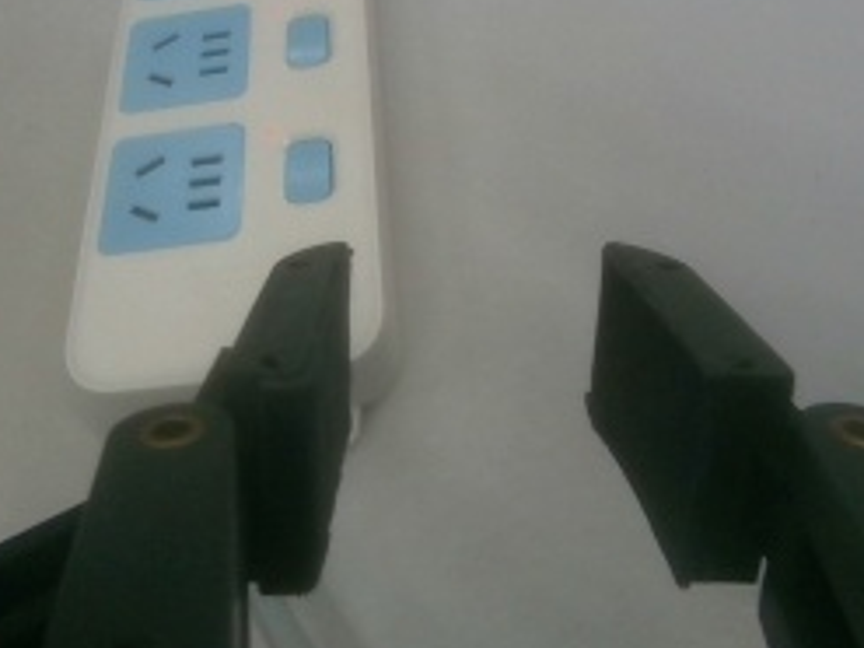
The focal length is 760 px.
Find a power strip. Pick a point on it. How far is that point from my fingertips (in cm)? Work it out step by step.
Where the fingertips would meet: at (468, 296), depth ≈ 11.2 cm
Power strip: at (229, 124), depth ≈ 18.9 cm
Forward = object depth − fingertip depth = 18.9 − 11.2 = 7.7 cm
Right of the fingertips ≈ -5.3 cm
Down from the fingertips ≈ -3.8 cm
Total distance = √(forward² + right² + down²) = √(7.7² + (-5.3)² + (-3.8)²) = 10.1 cm
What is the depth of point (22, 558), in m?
0.064
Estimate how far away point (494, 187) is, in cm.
20.7
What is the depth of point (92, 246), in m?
0.176
